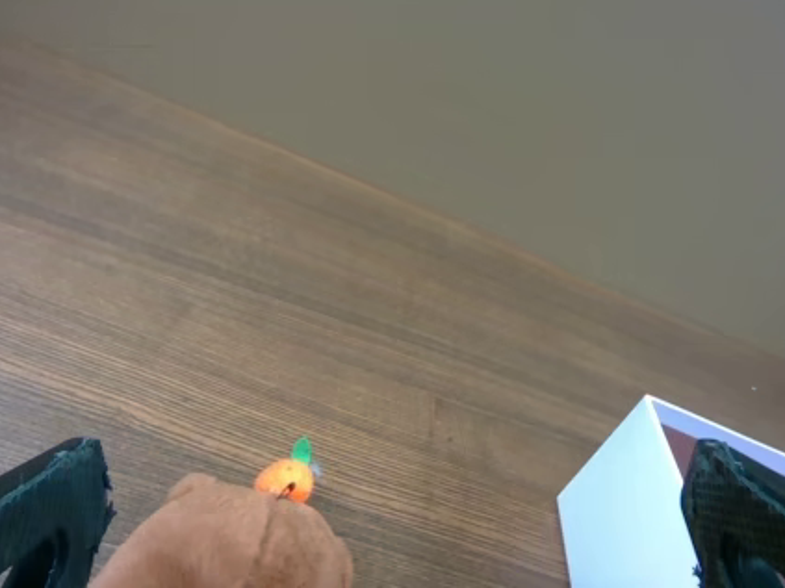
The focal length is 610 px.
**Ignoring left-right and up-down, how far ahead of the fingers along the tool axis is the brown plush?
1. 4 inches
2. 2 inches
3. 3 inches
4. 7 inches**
2. 2 inches

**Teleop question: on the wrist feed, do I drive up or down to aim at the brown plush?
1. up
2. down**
2. down

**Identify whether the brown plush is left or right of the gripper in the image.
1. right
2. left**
2. left

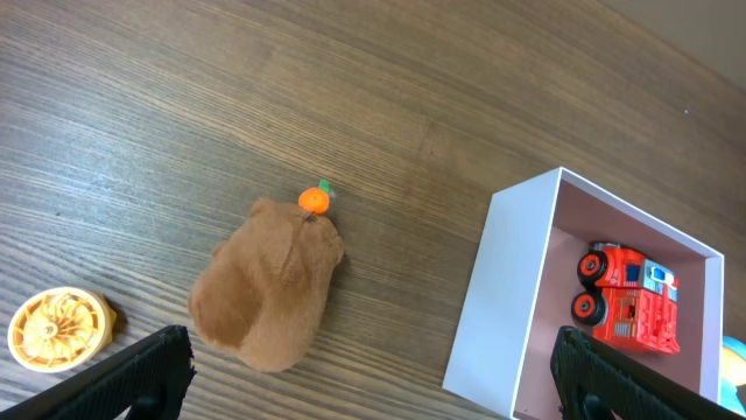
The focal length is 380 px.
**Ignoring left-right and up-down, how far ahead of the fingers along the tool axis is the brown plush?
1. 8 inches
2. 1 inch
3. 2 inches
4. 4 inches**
4. 4 inches

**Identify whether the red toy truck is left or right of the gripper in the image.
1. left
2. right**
2. right

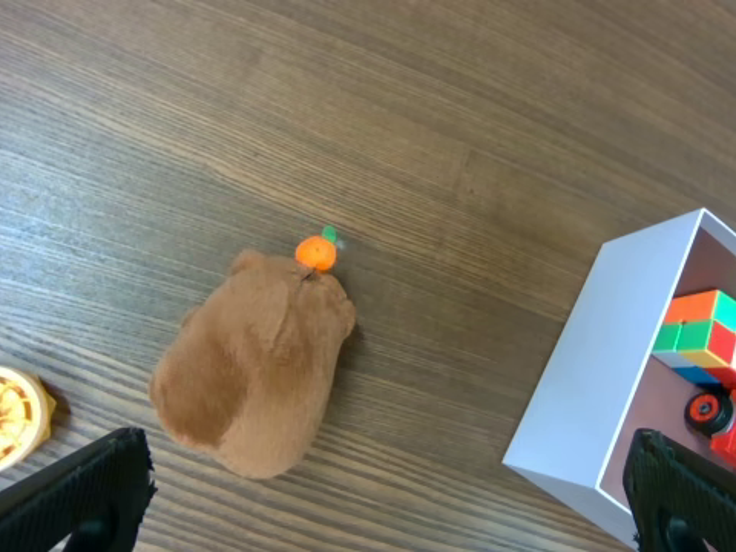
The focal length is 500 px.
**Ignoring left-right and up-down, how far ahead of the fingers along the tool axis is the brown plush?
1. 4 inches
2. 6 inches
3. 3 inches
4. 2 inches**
1. 4 inches

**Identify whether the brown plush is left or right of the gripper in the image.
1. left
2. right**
1. left

